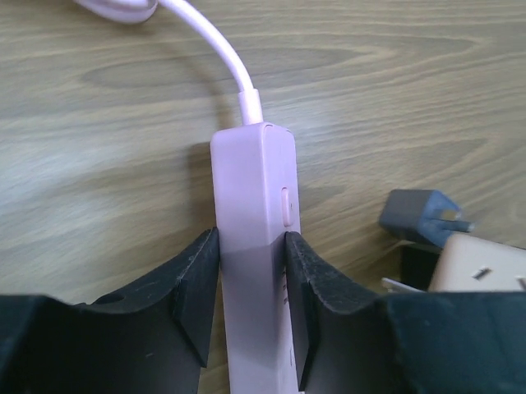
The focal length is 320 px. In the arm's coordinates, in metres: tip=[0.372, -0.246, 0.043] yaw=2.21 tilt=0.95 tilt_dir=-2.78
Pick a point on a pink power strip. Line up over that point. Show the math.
Pink power strip: at (255, 155)
Where the gripper would land: (252, 236)
Offset right in the picture ≈ -0.004 m
Offset up in the picture ≈ 0.035 m
Picture right, in the arm's axes = (cos(yaw), sin(yaw)) = (cos(2.21), sin(2.21)) = (-0.597, 0.803)
Picture up, in the arm's axes = (-sin(yaw), cos(yaw)) = (-0.803, -0.597)
Move = offset right × picture right + offset up × picture up = -0.004 × (-0.597, 0.803) + 0.035 × (-0.803, -0.597) = (-0.026, -0.024) m
New position = tip + move = (0.372, -0.246) + (-0.026, -0.024) = (0.346, -0.270) m
Distance to move = √((-0.026)² + (-0.024)²) = 0.035 m
Lined up to begin with (within 0.02 m)? 0.035 ≥ 0.02, so no
